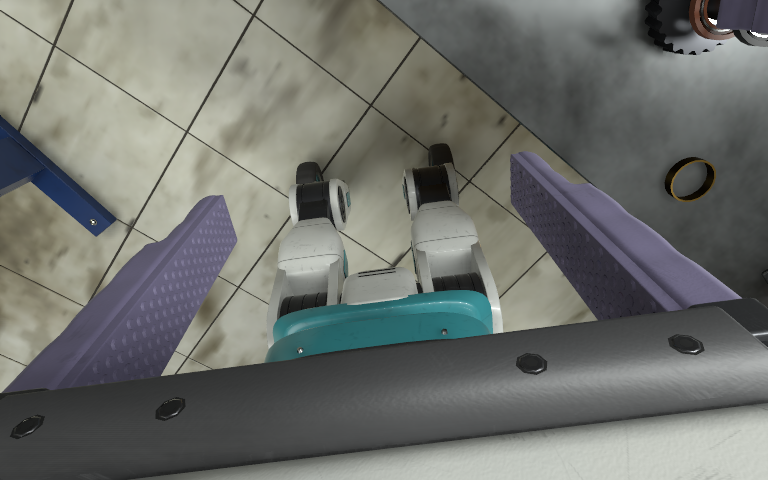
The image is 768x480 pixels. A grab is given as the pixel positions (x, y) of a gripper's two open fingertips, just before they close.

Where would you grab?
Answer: [[666, 205], [709, 150]]

